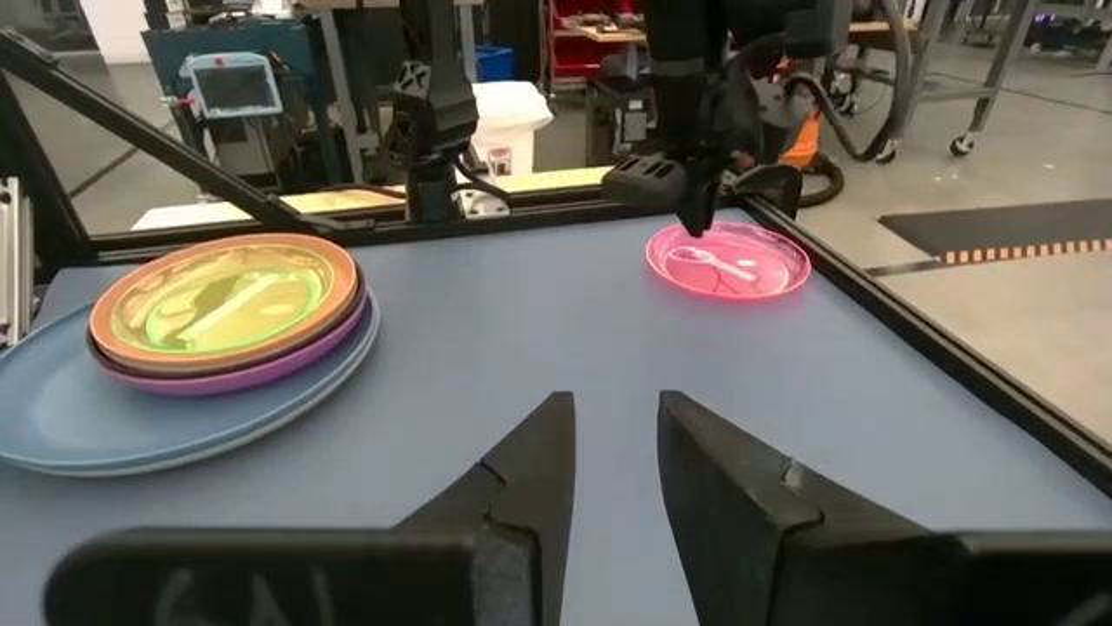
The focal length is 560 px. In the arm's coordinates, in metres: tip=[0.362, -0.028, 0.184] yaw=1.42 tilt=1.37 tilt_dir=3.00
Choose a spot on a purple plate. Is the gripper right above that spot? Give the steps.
Purple plate: pixel (233, 381)
Going straight down, the gripper lands: below the picture
Offset right in the picture: about -0.232 m
Offset up in the picture: about 0.205 m
Picture right, in the arm's axes = (cos(yaw), sin(yaw)) = (cos(1.42), sin(1.42)) = (0.150, 0.989)
Picture up, in the arm's axes = (-sin(yaw), cos(yaw)) = (-0.989, 0.150)
Move = offset right * picture right + offset up * picture up = -0.232 * (0.150, 0.989) + 0.205 * (-0.989, 0.150) = (-0.238, -0.199) m
Goal = tip + move = (0.362, -0.028) + (-0.238, -0.199) = (0.124, -0.227) m
Length of the move = sqrt((-0.238)^2 + (-0.199)^2) = 0.310 m
Lined up (within 0.02 m)? 0.310 >= 0.02, so no
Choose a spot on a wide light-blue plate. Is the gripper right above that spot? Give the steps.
Wide light-blue plate: pixel (87, 428)
Going straight down, the gripper lands: below the picture
Offset right in the picture: about -0.319 m
Offset up in the picture: about 0.179 m
Picture right, in the arm's axes = (cos(yaw), sin(yaw)) = (cos(1.42), sin(1.42)) = (0.150, 0.989)
Picture up, in the arm's axes = (-sin(yaw), cos(yaw)) = (-0.989, 0.150)
Move = offset right * picture right + offset up * picture up = -0.319 * (0.150, 0.989) + 0.179 * (-0.989, 0.150) = (-0.225, -0.289) m
Goal = tip + move = (0.362, -0.028) + (-0.225, -0.289) = (0.137, -0.317) m
Length of the move = sqrt((-0.225)^2 + (-0.289)^2) = 0.366 m
Lined up (within 0.02 m)? 0.366 >= 0.02, so no
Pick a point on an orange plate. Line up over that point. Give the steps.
Orange plate: pixel (226, 303)
Going straight down, the gripper lands: below the picture
Offset right in the picture: about -0.274 m
Offset up in the picture: about 0.287 m
Picture right, in the arm's axes = (cos(yaw), sin(yaw)) = (cos(1.42), sin(1.42)) = (0.150, 0.989)
Picture up, in the arm's axes = (-sin(yaw), cos(yaw)) = (-0.989, 0.150)
Move = offset right * picture right + offset up * picture up = -0.274 * (0.150, 0.989) + 0.287 * (-0.989, 0.150) = (-0.325, -0.228) m
Goal = tip + move = (0.362, -0.028) + (-0.325, -0.228) = (0.037, -0.256) m
Length of the move = sqrt((-0.325)^2 + (-0.228)^2) = 0.397 m
Lined up to begin with (within 0.02 m)? 0.397 >= 0.02, so no
